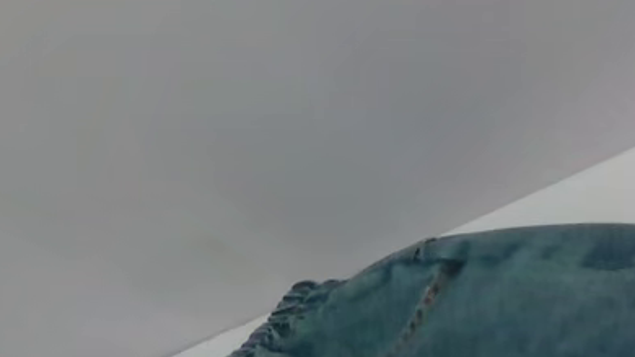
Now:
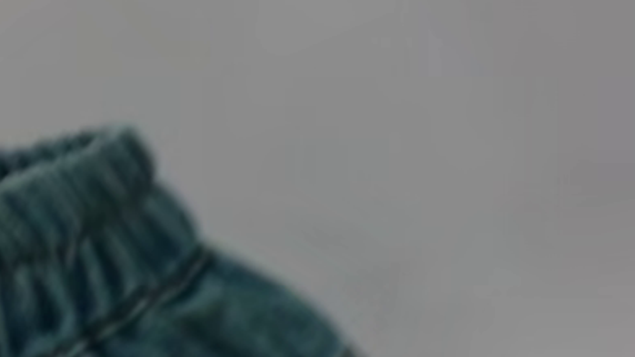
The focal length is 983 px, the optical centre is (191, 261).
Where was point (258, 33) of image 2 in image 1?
[111, 36]
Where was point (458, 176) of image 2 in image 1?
[302, 93]
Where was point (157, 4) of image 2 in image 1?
[29, 40]
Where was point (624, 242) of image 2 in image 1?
[439, 99]
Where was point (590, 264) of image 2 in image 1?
[425, 125]
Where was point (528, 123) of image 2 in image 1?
[330, 35]
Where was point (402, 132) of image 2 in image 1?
[247, 74]
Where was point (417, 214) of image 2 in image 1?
[287, 132]
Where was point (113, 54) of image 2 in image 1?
[14, 89]
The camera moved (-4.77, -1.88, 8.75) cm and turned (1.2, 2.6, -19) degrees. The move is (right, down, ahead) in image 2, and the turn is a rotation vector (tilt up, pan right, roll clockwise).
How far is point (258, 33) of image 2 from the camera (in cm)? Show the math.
In image 1: (111, 36)
Lens distortion: small
Without the rotation = (111, 36) rotated by (-1.2, -2.6, 19) degrees = (141, 36)
Disparity in x = 141 - 258 = -117 px
Pixels from centre = 141 - 191 = -50 px
Depth = (focal length * move right - pixels from centre * move ahead) / disparity = (983 * (-4.77) - (-50) * 8.75) / (-117) = (-4688.91 - (-437.5)) / (-117) = -4251.41 / (-117) = 36.3 cm
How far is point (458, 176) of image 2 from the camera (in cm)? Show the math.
In image 1: (302, 93)
Lens distortion: small
Without the rotation = (302, 93) rotated by (-1.2, -2.6, 19) degrees = (302, 152)
Disparity in x = 302 - 458 = -156 px
Pixels from centre = 302 - 191 = 111 px
Depth = (focal length * move right - pixels from centre * move ahead) / disparity = (983 * (-4.77) - 111 * 8.75) / (-156) = (-4688.91 - 971.25) / (-156) = -5660.16 / (-156) = 36.3 cm
